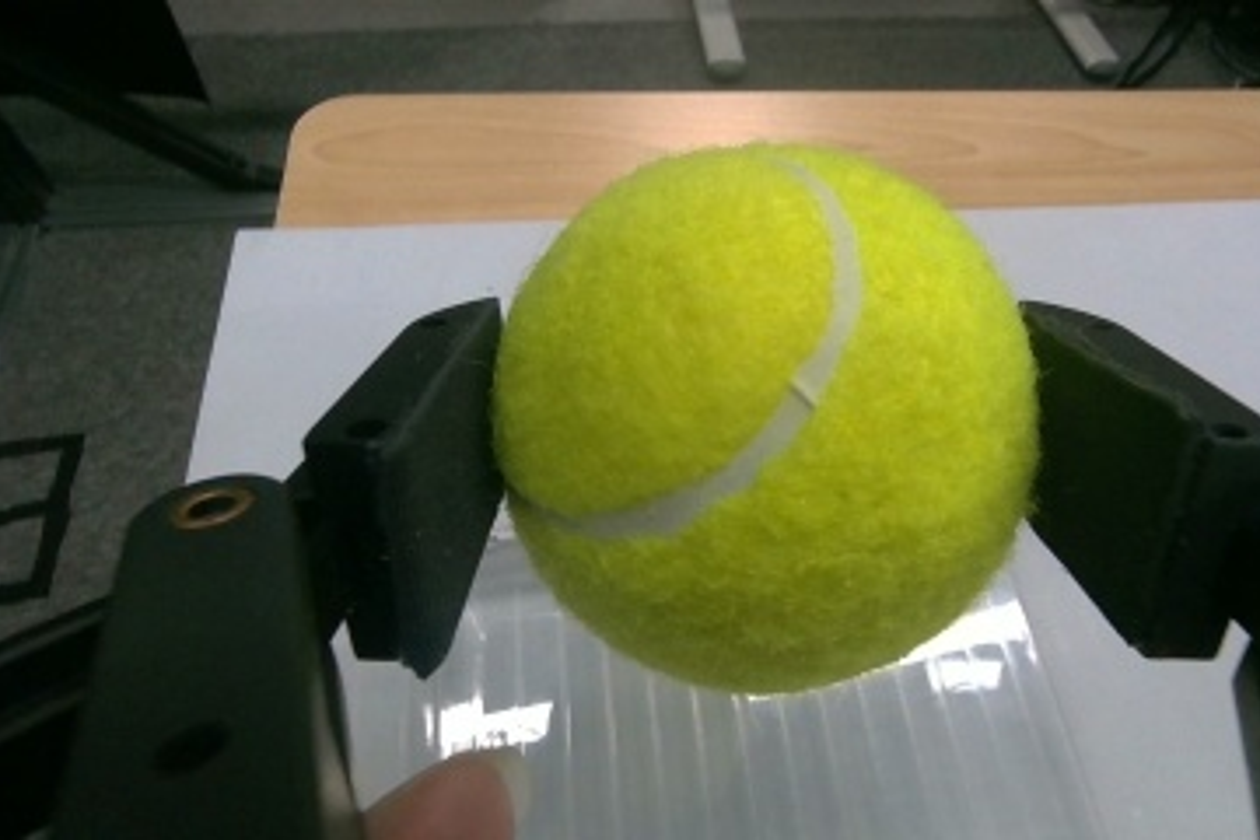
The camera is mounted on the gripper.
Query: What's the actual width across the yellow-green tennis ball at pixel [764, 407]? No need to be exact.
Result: 7 cm
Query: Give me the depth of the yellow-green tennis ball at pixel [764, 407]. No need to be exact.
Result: 8 cm
